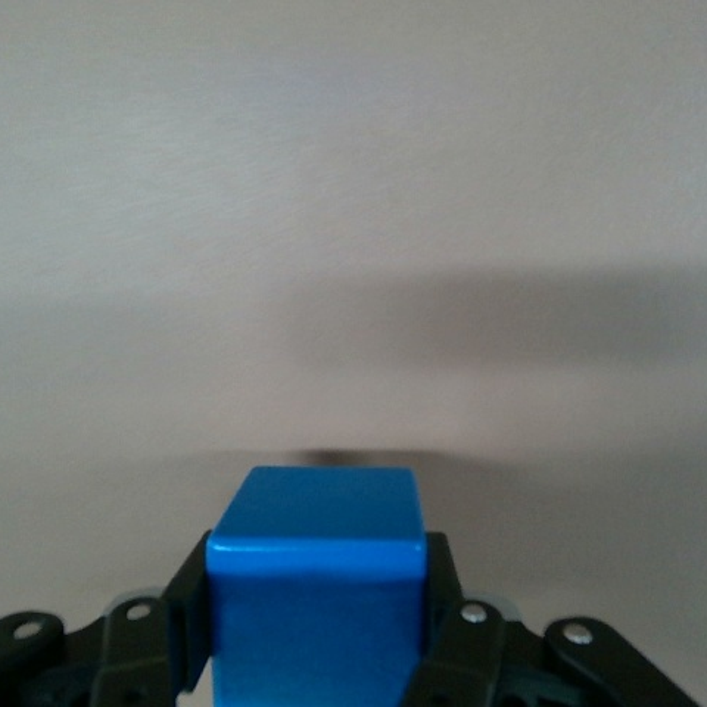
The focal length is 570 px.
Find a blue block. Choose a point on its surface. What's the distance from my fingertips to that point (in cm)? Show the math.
Where the fingertips would meet: at (328, 563), depth ~ 16.4 cm
Blue block: at (318, 551), depth ~ 13.0 cm
Forward = object depth - fingertip depth = 13.0 - 16.4 = -3.4 cm
Right of the fingertips ~ 0.0 cm
Down from the fingertips ~ -1.5 cm
Total distance = sqrt(forward**2 + right**2 + down**2) = sqrt((-3.4)**2 + 0.0**2 + (-1.5)**2) = 3.7 cm
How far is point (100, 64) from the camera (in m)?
0.181
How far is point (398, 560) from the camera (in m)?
0.130
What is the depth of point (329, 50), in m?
0.174
